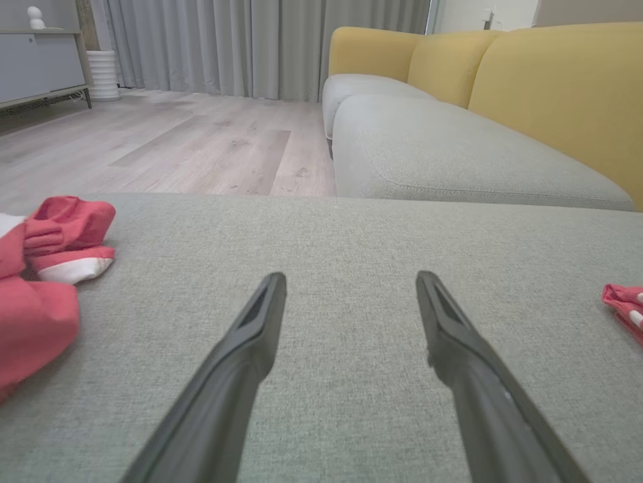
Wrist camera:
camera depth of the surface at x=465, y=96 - 154.0 cm
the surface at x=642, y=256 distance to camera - 27.9 cm
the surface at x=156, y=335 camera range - 19.0 cm
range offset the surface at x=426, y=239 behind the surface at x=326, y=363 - 11.8 cm
